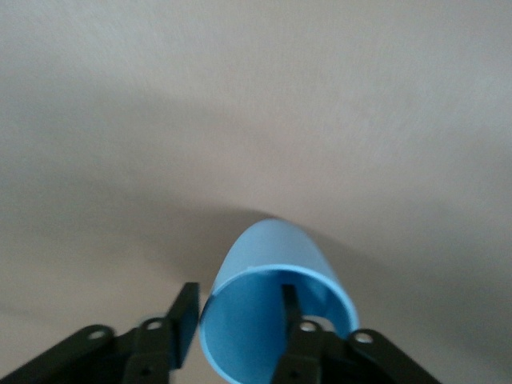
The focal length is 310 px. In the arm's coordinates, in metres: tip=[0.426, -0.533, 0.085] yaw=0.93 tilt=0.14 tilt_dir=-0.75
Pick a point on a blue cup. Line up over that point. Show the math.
Blue cup: at (242, 335)
Spot straight below the gripper: (246, 251)
Error right in the image: about 0.000 m
Error up in the image: about -0.024 m
Image right, in the arm's axes = (cos(yaw), sin(yaw)) = (cos(0.93), sin(0.93)) = (0.598, 0.802)
Image up, in the arm's axes = (-sin(yaw), cos(yaw)) = (-0.802, 0.598)
Move = error right * image right + error up * image up = 0.000 * (0.598, 0.802) + (-0.024) * (-0.802, 0.598) = (0.019, -0.014) m
Goal = tip + move = (0.426, -0.533) + (0.019, -0.014) = (0.445, -0.547) m
Length of the move = sqrt(0.019^2 + (-0.014)^2) = 0.024 m
Lined up before the move (within 0.02 m)? 0.024 >= 0.02, so no
